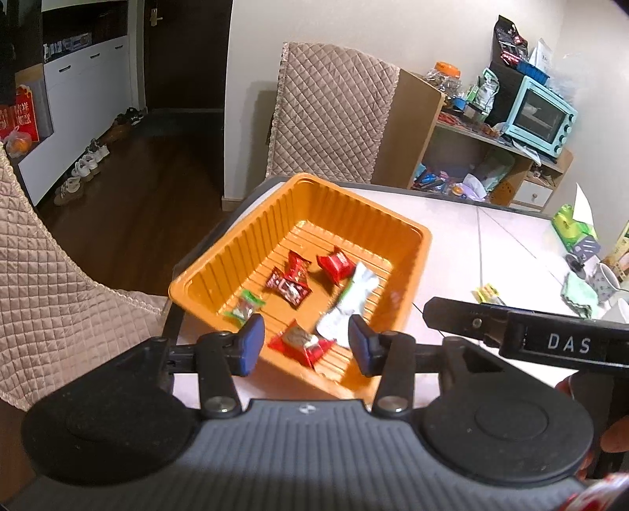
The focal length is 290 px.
Estimate the distance between the camera and the blue oven at (541, 114). -> Approx. 92.6 centimeters
how far the white wrapper at (348, 305) from the cluttered shelf at (488, 130) -> Approx. 108.1 centimeters
What depth does the camera see the yellow packet at (490, 293) at? -> Approx. 39.3 centimeters
Out of the surface at (551, 205) and the cluttered shelf at (488, 130), which one is the farther away? -> The surface at (551, 205)
How far is the white wrapper at (348, 305) from me, looking through this camera? -> Approx. 33.0 centimeters
From the viewpoint of this shot, is the orange ribbed tray at (299, 204) under 80 centimeters away? -> Yep
Depth comparison between the table at (452, 242) and the surface at (241, 46): which is farther? -> The surface at (241, 46)
Measure the straight-line distance from the orange ribbed tray at (299, 204) to the blue oven at (541, 114). -> Approx. 133.1 centimeters
